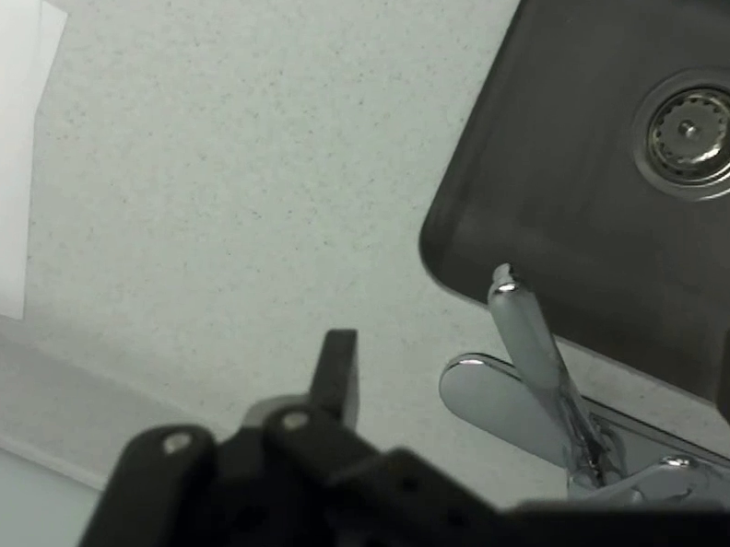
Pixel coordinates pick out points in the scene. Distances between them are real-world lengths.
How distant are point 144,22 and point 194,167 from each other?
10.4cm

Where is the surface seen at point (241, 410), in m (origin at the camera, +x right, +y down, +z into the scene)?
(-0.106, 0.118, 0.591)

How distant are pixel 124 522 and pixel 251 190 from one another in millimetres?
430

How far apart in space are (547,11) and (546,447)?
352 millimetres

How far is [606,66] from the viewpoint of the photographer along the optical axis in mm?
562

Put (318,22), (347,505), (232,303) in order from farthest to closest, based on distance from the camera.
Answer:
(232,303), (318,22), (347,505)

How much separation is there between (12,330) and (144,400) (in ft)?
0.426

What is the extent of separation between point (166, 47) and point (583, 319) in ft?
1.430

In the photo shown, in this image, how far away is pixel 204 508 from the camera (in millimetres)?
105

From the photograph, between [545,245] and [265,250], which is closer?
[265,250]

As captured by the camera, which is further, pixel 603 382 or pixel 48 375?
pixel 48 375

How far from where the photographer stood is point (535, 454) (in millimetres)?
530

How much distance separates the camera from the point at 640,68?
55.8 cm

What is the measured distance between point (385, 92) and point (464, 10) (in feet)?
0.242

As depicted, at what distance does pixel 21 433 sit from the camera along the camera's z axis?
1.730ft

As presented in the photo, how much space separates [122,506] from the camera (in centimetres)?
9.6

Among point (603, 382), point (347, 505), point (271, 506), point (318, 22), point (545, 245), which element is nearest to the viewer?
point (347, 505)

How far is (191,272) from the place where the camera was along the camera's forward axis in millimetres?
548

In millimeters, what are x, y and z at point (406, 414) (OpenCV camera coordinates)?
(34, 117, 557)

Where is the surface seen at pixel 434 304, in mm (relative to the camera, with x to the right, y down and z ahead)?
(53, 23, 513)

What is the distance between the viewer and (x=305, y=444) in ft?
0.360

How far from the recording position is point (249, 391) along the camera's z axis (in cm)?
58.2

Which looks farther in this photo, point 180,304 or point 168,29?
point 180,304
